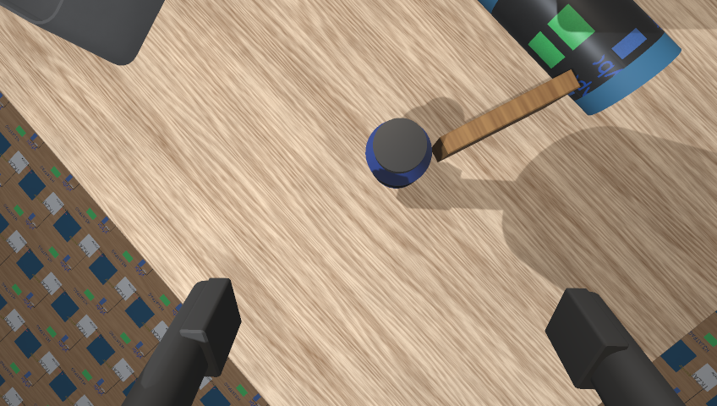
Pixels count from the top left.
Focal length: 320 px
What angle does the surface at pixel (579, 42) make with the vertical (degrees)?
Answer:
48°
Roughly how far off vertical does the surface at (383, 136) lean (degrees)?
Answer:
90°
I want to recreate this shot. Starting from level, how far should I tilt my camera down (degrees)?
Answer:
84°
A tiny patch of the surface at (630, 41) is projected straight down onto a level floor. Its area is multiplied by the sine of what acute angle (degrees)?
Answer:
82°
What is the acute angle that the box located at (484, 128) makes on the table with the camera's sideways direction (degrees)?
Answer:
27°
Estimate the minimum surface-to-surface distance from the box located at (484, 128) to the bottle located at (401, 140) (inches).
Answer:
0.3 in
